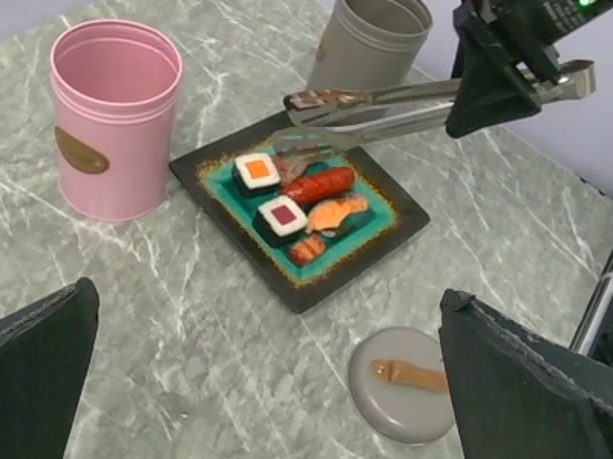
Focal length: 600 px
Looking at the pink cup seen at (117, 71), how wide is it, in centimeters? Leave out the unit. 9.4
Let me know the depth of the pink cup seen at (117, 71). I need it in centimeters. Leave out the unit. 54.7
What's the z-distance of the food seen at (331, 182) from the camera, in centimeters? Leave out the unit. 63.4
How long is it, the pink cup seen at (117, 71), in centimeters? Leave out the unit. 18.3
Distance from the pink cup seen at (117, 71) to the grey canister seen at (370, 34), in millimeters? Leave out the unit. 258
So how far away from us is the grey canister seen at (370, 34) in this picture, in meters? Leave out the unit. 0.620
